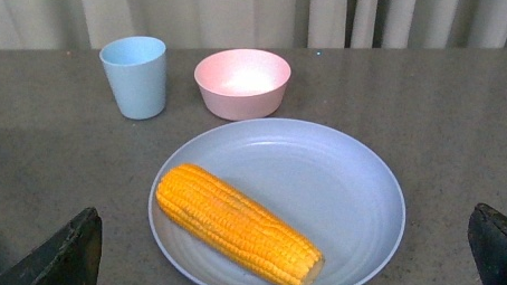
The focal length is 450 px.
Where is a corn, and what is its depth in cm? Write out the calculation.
Pixel: (232, 224)
Edges: (163, 178), (315, 277)
Size in the image = sqrt((315 - 163)^2 + (277 - 178)^2) = 181 px
Physical size ≈ 15.7 cm
Distance from the camera = focal length * physical size / size in the image = 450 * 15.7 / 181 = 39.0 cm
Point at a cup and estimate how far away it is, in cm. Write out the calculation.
Pixel: (124, 56)
Edges: (132, 37), (132, 119)
Size in the image = 119 - 37 = 82 px
Physical size ≈ 10.3 cm
Distance from the camera = focal length * physical size / size in the image = 450 * 10.3 / 82 = 56.5 cm
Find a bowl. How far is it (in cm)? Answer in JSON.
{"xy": [242, 82], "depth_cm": 61.3}
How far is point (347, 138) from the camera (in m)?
0.464
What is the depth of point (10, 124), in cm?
55.6
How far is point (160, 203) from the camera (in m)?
0.398
